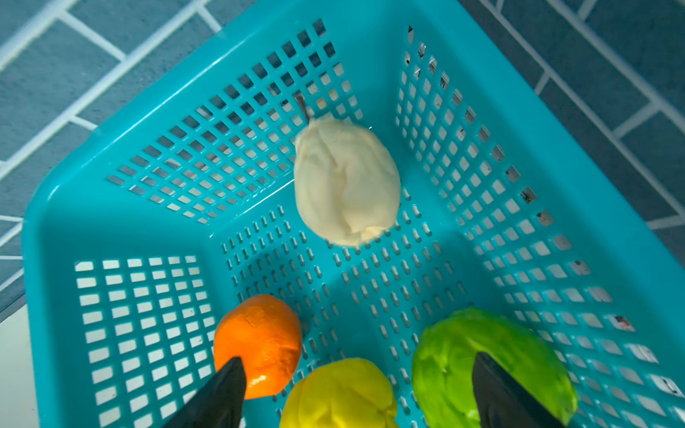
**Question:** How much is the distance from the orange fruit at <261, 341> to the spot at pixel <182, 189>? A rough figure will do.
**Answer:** 12 centimetres.

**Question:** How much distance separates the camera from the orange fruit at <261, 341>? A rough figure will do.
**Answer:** 17 centimetres.

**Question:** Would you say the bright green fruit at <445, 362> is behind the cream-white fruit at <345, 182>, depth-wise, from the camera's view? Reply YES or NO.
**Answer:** NO.

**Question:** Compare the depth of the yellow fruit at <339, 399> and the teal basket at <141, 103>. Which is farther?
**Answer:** The teal basket.

